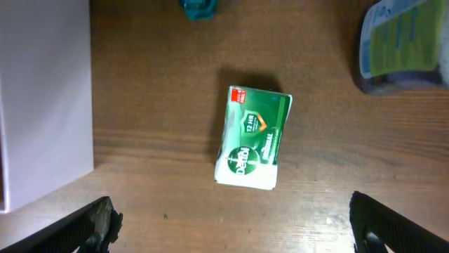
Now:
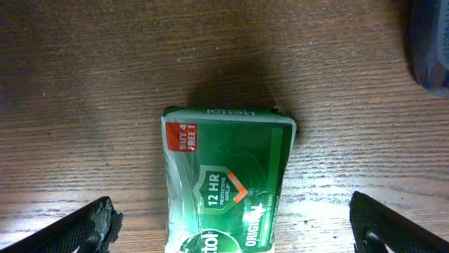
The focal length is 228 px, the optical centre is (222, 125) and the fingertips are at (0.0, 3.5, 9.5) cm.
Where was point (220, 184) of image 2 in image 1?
[253, 120]
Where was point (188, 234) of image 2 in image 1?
[234, 147]
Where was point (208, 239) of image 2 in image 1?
[243, 151]
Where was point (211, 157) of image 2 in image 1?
[251, 107]
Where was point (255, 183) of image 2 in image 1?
[270, 122]
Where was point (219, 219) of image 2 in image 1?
[251, 140]
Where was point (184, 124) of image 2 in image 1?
[240, 90]
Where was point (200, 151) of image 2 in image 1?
[246, 103]
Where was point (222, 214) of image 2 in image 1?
[252, 137]
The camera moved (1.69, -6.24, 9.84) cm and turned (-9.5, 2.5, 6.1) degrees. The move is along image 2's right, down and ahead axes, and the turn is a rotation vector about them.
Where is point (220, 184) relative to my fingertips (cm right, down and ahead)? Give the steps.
In image 1: (253, 120)
Lens distortion: small
Without the rotation = (253, 120) rotated by (9.5, -2.5, -6.1) degrees = (241, 79)
Shift in y = 79 - 184 = -105 px
Pixels from centre = 79 - 125 = -46 px
Depth = (focal length * move down - pixels from centre * move ahead) / shift = (228 * (-6.24) - (-46) * 9.84) / (-105) = (-1422.72 - (-452.64)) / (-105) = -970.08 / (-105) = 9.2 cm
Right of the camera = (x - centre x) * depth / focal length = (220 - 222) * 9.2 / 228 = -0.1 cm
Down from the camera = (y - centre y) * depth / focal length = (184 - 125) * 9.2 / 228 = 2.4 cm
From the fingertips = (right, down, depth) - fingertips = (-0.1, 2.4, 9.2) - (0.0, 3.5, 9.5) = (-0.1, -1.1, -0.3) cm
Between the fingers? maybe
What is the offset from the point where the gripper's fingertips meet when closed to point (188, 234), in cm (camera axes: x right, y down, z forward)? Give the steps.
In image 1: (234, 147)
Lens distortion: small
Without the rotation = (234, 147) rotated by (9.5, -2.5, -6.1) degrees = (224, 108)
Shift in y = 108 - 234 = -126 px
Pixels from centre = 108 - 125 = -17 px
Depth = (focal length * move down - pixels from centre * move ahead) / shift = (228 * (-6.24) - (-17) * 9.84) / (-126) = (-1422.72 - (-167.28)) / (-126) = -1255.44 / (-126) = 10.0 cm
Right of the camera = (x - centre x) * depth / focal length = (188 - 222) * 10.0 / 228 = -1.5 cm
Down from the camera = (y - centre y) * depth / focal length = (234 - 125) * 10.0 / 228 = 4.8 cm
From the fingertips = (right, down, depth) - fingertips = (-1.5, 4.8, 10.0) - (0.0, 3.5, 9.5) = (-1.5, 1.3, 0.5) cm
Between the fingers? maybe
